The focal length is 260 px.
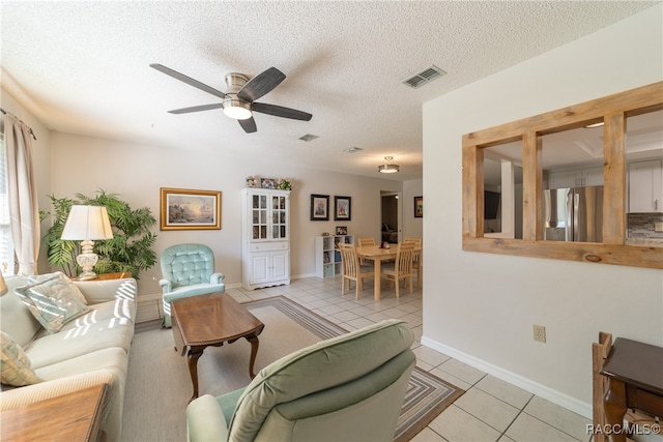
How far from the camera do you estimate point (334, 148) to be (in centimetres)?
421

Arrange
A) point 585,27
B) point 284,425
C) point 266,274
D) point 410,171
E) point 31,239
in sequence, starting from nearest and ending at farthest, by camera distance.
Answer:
point 284,425, point 585,27, point 31,239, point 266,274, point 410,171

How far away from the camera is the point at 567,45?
5.66 ft

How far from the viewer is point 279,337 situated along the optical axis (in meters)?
2.77

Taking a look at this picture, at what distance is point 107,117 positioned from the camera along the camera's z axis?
2943mm

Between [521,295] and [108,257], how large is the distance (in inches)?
181

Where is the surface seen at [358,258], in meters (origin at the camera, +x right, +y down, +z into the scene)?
(0.45, 0.61, 4.27)

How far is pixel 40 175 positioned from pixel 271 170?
313cm

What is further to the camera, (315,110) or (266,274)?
(266,274)

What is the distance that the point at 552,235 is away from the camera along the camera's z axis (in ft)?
12.6

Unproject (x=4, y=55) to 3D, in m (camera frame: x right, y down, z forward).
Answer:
(-2.27, -1.15, 1.80)

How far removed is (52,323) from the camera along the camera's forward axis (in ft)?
6.22

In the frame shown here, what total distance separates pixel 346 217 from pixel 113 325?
194 inches

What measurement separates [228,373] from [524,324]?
2.36 m

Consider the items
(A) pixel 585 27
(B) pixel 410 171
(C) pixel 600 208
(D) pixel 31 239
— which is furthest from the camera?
(B) pixel 410 171

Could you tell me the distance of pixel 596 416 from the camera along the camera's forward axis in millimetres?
1346

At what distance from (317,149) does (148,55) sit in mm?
2666

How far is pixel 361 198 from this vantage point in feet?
21.9

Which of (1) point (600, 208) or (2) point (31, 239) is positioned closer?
(2) point (31, 239)

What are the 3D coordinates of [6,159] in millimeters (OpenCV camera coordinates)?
(-2753, -518, 2203)

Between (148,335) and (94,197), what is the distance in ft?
7.49

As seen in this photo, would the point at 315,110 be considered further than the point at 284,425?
Yes

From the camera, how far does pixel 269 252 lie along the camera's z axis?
16.0ft
